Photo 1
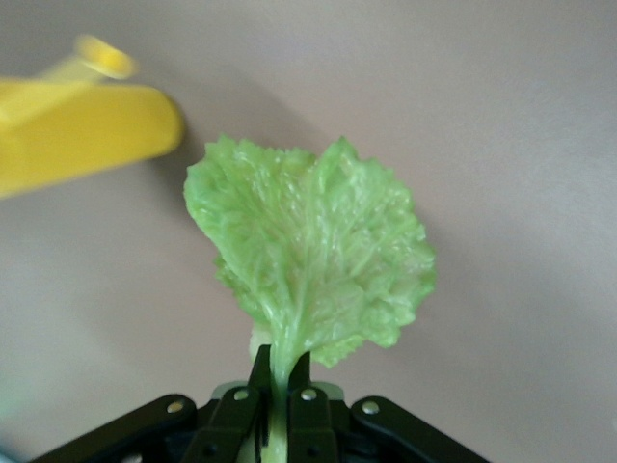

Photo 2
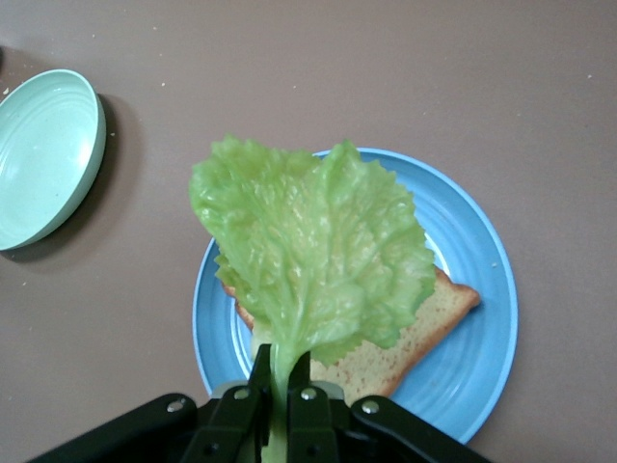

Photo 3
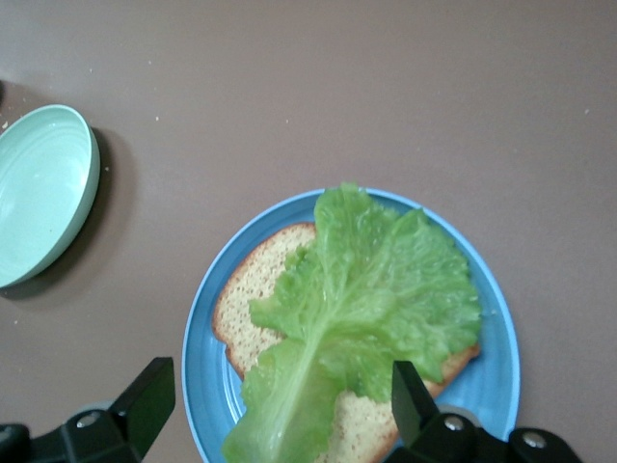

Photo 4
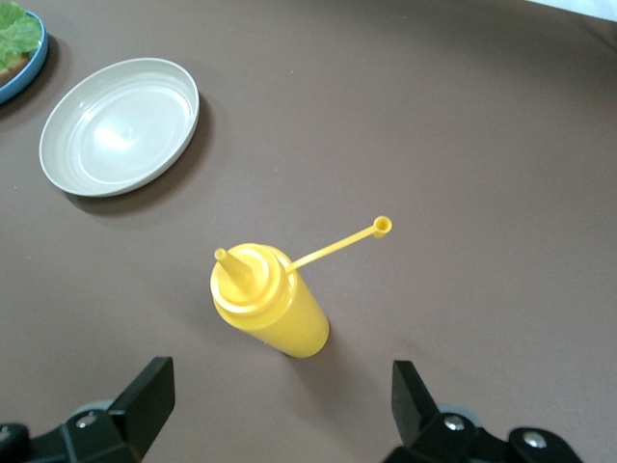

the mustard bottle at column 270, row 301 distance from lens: 0.184m
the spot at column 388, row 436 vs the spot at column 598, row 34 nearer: the spot at column 388, row 436
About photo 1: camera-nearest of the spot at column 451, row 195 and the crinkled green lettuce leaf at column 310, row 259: the crinkled green lettuce leaf at column 310, row 259
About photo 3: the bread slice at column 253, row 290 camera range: 0.240m
